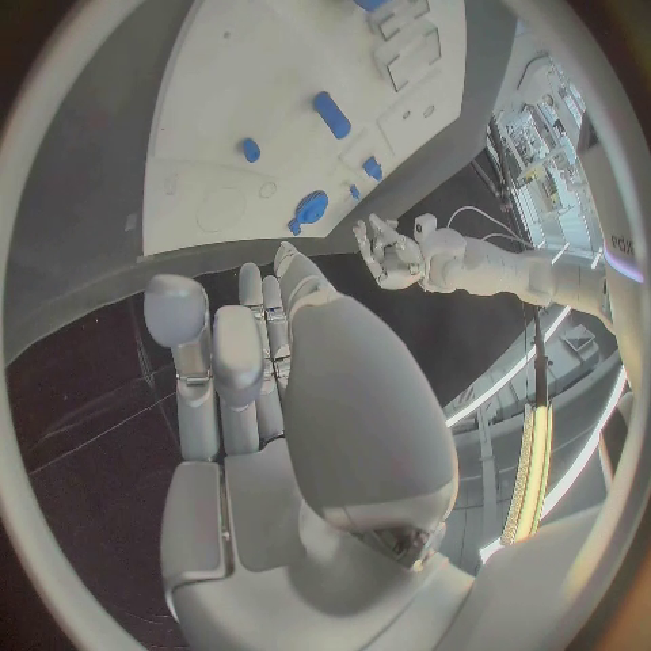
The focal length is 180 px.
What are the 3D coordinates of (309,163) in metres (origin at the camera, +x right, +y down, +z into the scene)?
(-0.012, -0.171, 0.207)

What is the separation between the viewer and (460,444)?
196.7cm

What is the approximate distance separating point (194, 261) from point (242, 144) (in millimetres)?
168

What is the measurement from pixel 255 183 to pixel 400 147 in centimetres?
25.6

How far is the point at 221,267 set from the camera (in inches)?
12.00

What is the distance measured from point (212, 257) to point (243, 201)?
102mm

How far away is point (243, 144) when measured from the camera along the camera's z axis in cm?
12.6

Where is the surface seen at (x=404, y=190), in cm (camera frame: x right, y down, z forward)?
(25.5, -32.1, 45.7)

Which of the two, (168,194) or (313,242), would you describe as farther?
(313,242)

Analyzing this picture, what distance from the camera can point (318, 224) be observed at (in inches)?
15.15

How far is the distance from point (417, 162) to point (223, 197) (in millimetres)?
410

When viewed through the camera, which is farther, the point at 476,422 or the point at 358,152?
the point at 476,422

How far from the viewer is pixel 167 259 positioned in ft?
0.632

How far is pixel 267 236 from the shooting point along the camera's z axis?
311 millimetres

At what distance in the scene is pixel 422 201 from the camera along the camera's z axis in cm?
64.1

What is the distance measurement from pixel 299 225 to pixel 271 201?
0.268ft

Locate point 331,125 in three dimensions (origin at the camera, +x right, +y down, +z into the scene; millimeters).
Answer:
(11, -136, 121)

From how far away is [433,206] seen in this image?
24.77 inches

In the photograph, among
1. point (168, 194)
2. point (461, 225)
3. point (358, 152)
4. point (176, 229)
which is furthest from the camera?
point (461, 225)

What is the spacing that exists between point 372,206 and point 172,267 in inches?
18.63

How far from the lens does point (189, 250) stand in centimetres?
21.0

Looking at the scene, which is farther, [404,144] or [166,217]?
[404,144]

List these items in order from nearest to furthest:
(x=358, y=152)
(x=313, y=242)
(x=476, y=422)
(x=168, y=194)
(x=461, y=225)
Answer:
1. (x=168, y=194)
2. (x=358, y=152)
3. (x=313, y=242)
4. (x=461, y=225)
5. (x=476, y=422)
